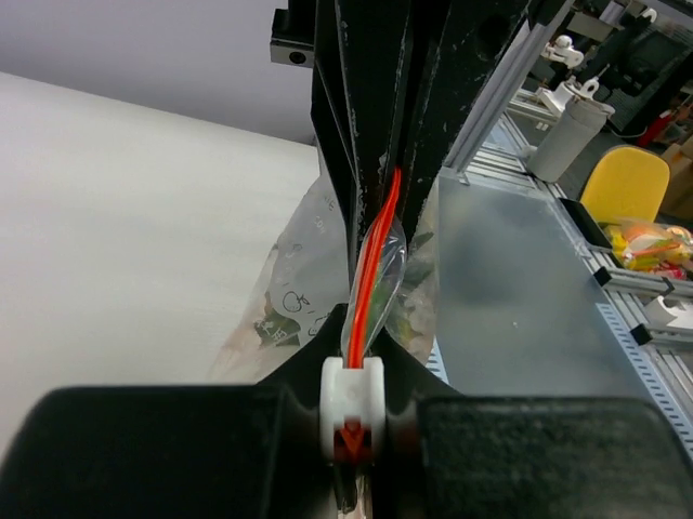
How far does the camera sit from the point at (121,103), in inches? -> The point at (121,103) sits about 25 inches away.
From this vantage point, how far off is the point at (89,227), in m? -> It's about 0.47 metres away.
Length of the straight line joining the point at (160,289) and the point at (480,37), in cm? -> Roughly 43 centimetres.
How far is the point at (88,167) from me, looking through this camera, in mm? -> 533 millimetres.
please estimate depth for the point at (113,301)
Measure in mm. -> About 423 millimetres.
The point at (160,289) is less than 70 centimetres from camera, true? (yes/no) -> Yes.
